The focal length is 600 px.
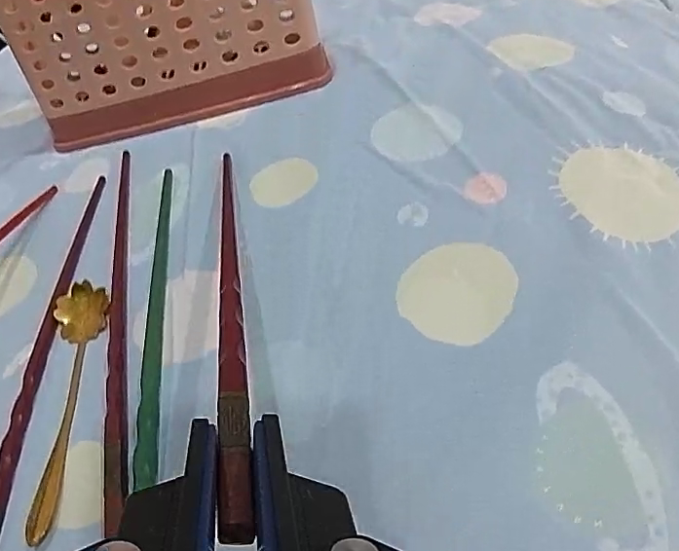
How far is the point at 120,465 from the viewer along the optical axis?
0.187 metres

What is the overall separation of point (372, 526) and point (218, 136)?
0.231 m

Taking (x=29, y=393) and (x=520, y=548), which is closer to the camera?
(x=520, y=548)

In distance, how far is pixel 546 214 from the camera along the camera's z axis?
24.0cm

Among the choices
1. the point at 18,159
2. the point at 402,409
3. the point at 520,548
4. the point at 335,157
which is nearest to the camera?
the point at 520,548

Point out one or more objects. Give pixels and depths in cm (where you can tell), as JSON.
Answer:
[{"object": "pink holder", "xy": [150, 23], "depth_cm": 30.5}, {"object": "maroon chopstick", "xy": [232, 297]}]

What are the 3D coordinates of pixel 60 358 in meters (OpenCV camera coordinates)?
(-0.116, 0.035, 0.232)

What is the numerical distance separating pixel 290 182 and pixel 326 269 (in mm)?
63

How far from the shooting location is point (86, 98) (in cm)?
33.7

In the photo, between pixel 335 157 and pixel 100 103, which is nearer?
pixel 335 157

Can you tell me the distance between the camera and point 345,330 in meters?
0.218

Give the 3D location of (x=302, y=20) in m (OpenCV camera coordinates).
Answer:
(-0.017, -0.147, 0.327)

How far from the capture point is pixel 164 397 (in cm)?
20.9

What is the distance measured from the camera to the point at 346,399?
0.198 metres

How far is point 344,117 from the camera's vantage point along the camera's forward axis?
0.316 metres

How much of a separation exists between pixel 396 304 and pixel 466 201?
6.2 cm

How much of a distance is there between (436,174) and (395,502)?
0.497 ft

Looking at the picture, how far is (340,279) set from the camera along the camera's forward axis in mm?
235
